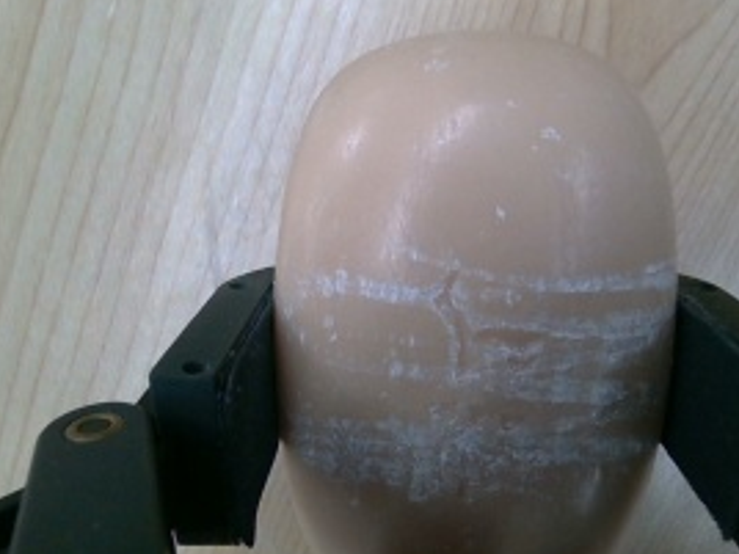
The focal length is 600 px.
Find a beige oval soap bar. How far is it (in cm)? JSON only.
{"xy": [478, 249], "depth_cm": 7.4}
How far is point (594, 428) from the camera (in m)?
0.08
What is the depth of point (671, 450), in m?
0.09
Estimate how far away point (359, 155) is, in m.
0.08
